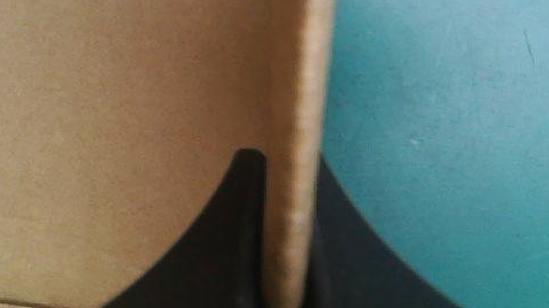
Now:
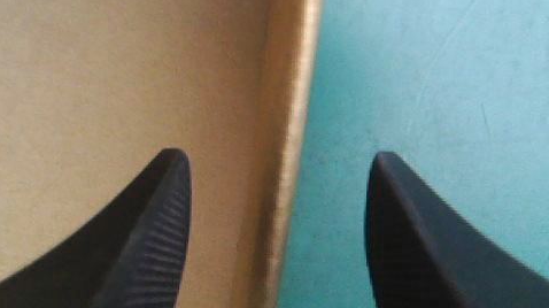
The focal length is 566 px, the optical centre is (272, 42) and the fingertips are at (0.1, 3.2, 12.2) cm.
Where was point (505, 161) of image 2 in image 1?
out of view
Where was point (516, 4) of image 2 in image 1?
out of view
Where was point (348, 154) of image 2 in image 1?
[368, 94]
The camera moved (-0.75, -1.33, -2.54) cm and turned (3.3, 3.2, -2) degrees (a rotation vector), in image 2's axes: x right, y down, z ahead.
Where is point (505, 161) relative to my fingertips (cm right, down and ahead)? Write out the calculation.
Same point in image 1: out of view, so can't triangulate
Depth ≈ 21.4 cm
Right of the camera = (x - centre x) · depth / focal length = (505 - 272) · 21.4 / 566 = 8.8 cm
Down from the camera = (y - centre y) · depth / focal length = (161 - 42) · 21.4 / 566 = 4.5 cm
Offset = (right, down, depth) - fingertips = (8.8, 4.5, 21.4) - (0.1, 3.2, 12.2) = (8.7, 1.3, 9.2) cm
Between the fingers? no
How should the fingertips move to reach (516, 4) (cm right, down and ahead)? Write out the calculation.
Same point in image 1: out of view, so can't triangulate
Depth ≈ 20.6 cm
Right of the camera = (x - centre x) · depth / focal length = (516 - 272) · 20.6 / 566 = 8.9 cm
Down from the camera = (y - centre y) · depth / focal length = (4 - 42) · 20.6 / 566 = -1.4 cm
Offset = (right, down, depth) - fingertips = (8.9, -1.4, 20.6) - (0.1, 3.2, 12.2) = (8.8, -4.6, 8.4) cm
Between the fingers? no
